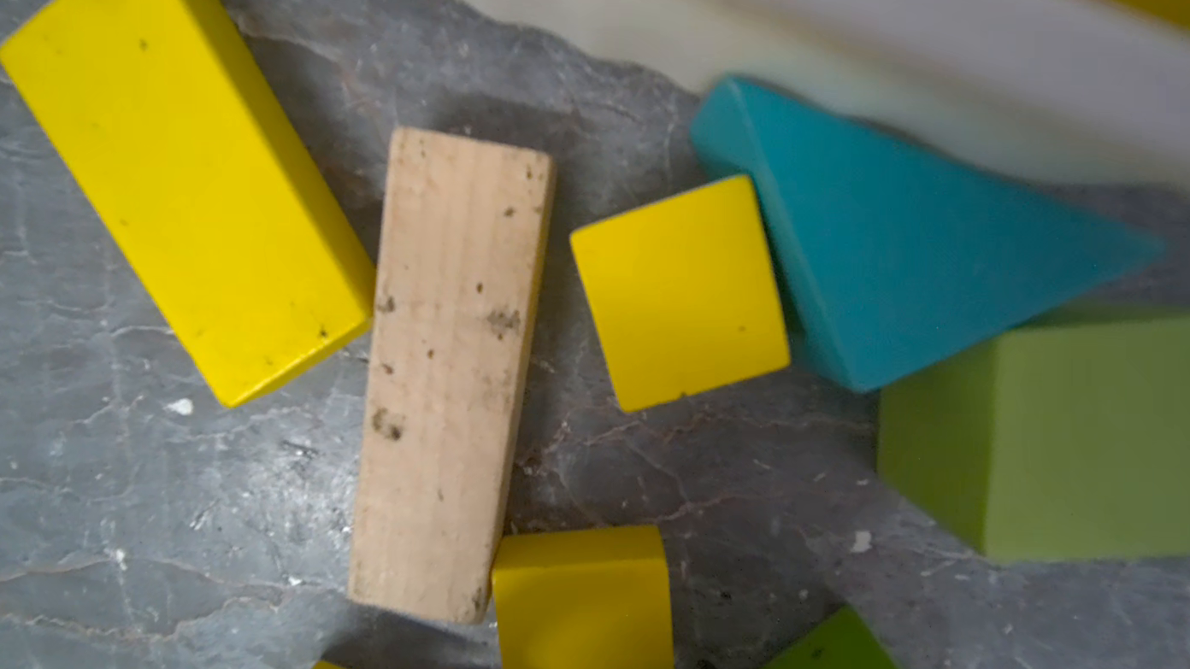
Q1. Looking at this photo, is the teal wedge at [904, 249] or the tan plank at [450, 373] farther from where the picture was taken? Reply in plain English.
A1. Comparing the teal wedge at [904, 249] with the tan plank at [450, 373], the object at greater depth is the tan plank.

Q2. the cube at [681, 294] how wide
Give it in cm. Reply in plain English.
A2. The span of the cube at [681, 294] from edge to edge is 2.4 cm.

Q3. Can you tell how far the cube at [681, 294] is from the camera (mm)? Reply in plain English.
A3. The camera sees the cube at [681, 294] at a depth of 78 mm.

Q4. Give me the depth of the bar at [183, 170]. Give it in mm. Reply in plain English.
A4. The z-distance from the camera to the bar at [183, 170] is 89 mm.

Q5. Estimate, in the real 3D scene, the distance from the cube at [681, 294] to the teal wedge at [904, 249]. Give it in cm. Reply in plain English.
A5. The cube at [681, 294] and the teal wedge at [904, 249] sit about 2.7 cm from each other.

